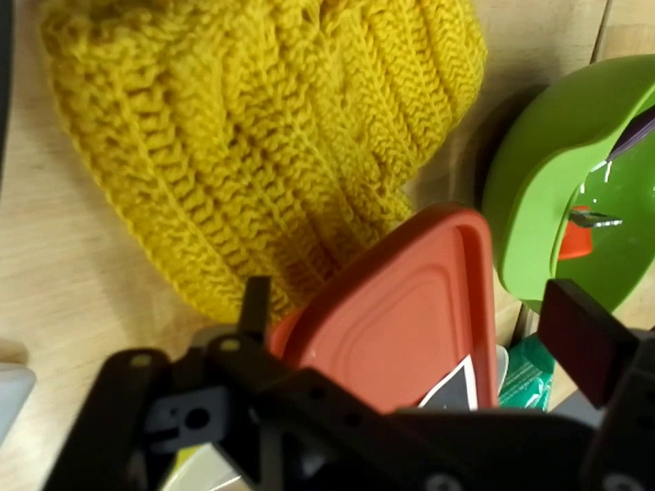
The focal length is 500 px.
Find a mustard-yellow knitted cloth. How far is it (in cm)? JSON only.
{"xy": [260, 111], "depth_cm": 18.5}
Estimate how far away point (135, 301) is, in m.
0.219
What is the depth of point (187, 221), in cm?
17.5
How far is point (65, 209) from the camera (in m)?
0.186
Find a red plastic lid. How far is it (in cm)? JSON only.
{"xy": [396, 319], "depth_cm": 21.6}
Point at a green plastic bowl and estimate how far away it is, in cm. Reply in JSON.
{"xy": [566, 130], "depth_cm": 27.4}
